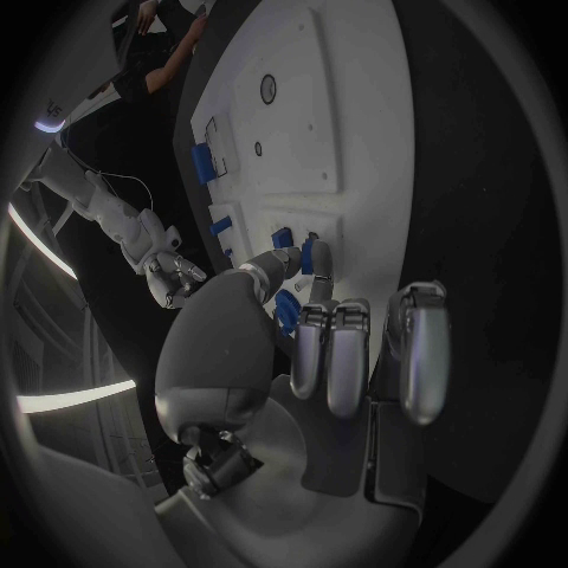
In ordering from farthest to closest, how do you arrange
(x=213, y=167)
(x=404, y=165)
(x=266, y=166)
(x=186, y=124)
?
(x=186, y=124) → (x=213, y=167) → (x=266, y=166) → (x=404, y=165)

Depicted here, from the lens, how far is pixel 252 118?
12.8 cm

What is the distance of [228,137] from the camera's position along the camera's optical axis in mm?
173

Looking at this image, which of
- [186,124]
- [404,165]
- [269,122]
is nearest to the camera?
[404,165]

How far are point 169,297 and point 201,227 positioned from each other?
286 mm

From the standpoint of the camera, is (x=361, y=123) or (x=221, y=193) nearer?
(x=361, y=123)

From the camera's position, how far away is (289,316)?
0.244 metres

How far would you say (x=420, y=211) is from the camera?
78 millimetres

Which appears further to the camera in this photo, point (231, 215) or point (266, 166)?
point (231, 215)

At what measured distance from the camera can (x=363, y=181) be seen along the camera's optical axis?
95 millimetres

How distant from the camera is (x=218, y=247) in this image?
45.3cm

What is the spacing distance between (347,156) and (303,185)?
0.141 feet

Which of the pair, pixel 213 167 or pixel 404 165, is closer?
pixel 404 165

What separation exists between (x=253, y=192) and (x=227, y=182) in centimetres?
7.9

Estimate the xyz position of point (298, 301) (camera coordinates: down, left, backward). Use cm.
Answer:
(1.7, -1.7, -23.5)

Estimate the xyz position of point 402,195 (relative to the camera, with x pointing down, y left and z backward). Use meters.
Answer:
(-0.046, -0.073, -0.079)

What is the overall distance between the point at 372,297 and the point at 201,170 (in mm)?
304

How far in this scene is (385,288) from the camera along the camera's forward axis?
0.389 feet

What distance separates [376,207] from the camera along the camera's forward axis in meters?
0.097

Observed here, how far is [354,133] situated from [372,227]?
5.6 cm

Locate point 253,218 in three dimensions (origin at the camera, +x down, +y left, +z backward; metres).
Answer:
(-0.082, 0.050, -0.229)

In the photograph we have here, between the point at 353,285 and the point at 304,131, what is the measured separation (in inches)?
4.54

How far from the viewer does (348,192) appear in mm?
108
